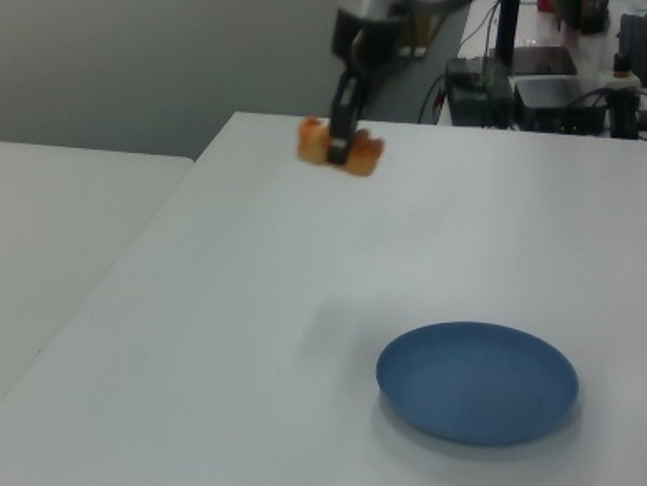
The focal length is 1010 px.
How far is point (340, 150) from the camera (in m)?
1.21
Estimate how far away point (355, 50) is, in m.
1.12
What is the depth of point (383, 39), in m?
1.10
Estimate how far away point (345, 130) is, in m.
1.17
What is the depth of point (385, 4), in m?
1.07
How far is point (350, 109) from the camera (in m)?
1.13
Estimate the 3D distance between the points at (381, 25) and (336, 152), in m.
0.16
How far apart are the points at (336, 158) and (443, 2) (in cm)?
28.4
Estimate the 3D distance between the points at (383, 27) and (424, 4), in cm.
14.2
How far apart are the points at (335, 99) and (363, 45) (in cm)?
6.3
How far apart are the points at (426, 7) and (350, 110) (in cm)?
17.9
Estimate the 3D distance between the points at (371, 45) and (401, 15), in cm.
4.3
